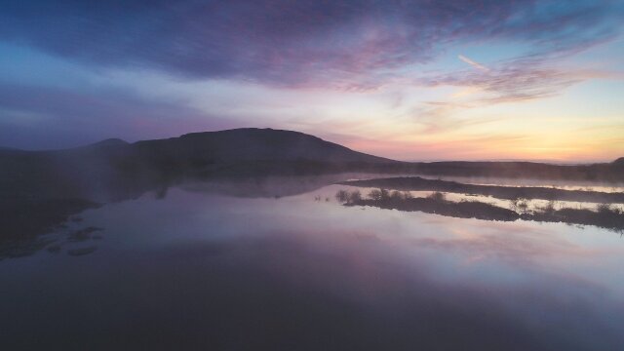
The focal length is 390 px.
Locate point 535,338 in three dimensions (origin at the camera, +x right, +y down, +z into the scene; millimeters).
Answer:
(4398, 3210, 7676)

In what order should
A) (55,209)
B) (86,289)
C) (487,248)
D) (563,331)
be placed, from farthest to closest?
(55,209) → (487,248) → (86,289) → (563,331)

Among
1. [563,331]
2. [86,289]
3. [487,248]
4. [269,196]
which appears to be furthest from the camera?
[269,196]

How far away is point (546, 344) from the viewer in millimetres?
7461

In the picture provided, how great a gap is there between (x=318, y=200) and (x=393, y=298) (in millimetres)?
19517

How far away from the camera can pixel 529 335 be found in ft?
25.6

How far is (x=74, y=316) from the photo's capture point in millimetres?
8273

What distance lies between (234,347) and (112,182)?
38.9 meters

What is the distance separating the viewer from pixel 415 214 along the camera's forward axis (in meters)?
22.3

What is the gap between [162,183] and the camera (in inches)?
1743

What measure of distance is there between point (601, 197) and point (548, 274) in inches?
892

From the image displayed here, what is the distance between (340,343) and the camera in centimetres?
735

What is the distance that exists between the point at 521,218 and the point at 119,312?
19.3m

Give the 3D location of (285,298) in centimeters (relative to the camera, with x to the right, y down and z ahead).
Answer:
(-65, 300, 948)

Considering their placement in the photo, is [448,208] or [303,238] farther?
[448,208]

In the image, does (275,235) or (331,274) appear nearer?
(331,274)

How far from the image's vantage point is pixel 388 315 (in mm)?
8602

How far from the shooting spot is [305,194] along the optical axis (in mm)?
33469

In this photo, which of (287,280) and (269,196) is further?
(269,196)

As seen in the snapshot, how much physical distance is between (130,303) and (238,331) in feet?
9.87

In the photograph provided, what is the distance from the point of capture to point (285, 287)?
10.3 m

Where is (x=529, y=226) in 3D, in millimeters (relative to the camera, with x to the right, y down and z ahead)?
(10332, 2427, 18516)

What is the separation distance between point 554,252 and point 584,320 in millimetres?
6183
